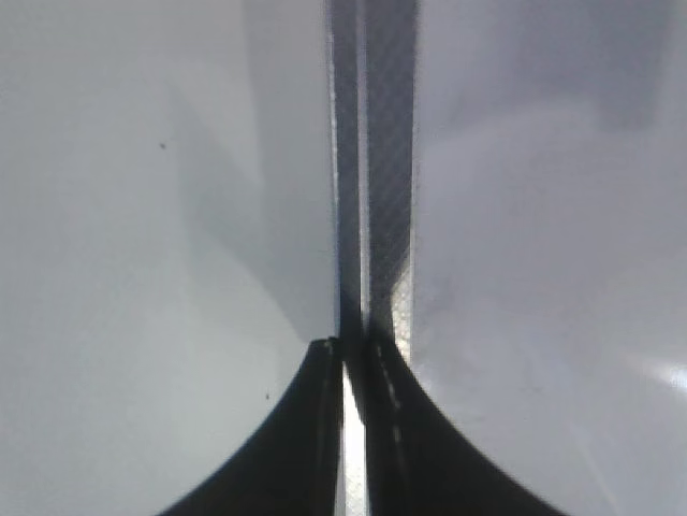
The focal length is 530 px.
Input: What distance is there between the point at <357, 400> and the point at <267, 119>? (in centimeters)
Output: 6.4 centimetres
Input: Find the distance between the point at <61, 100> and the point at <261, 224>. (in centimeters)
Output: 4.6 centimetres
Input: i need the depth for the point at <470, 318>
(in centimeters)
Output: 12.5 centimetres
